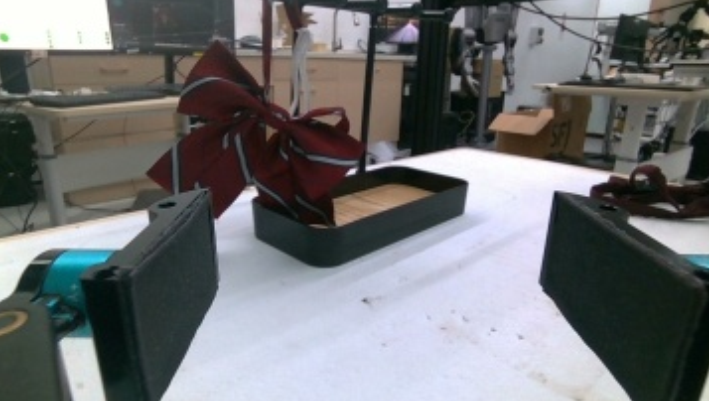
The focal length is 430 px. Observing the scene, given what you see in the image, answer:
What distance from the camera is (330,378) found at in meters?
0.201

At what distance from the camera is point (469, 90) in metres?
3.721

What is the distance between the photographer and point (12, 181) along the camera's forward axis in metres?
2.219

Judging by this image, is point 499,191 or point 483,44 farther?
point 483,44

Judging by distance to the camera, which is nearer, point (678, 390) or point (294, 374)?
point (678, 390)

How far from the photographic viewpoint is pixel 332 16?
336.7 cm

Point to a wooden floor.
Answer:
(364, 215)

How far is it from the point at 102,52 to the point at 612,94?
2.056m

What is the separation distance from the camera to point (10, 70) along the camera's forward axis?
1419mm

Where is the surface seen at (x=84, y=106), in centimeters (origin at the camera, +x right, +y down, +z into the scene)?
(-81.3, -28.4, 125.6)

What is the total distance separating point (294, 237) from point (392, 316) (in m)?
0.099

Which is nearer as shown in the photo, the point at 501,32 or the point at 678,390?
the point at 678,390

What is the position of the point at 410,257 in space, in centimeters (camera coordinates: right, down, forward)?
(4.2, 4.3, 33.0)

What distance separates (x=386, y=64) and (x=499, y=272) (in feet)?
11.521

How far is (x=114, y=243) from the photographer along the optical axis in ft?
1.096

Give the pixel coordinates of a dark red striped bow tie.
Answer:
[255,143]

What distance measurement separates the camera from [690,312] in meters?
0.064

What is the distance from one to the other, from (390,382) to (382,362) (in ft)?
0.045

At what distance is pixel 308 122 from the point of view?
302mm
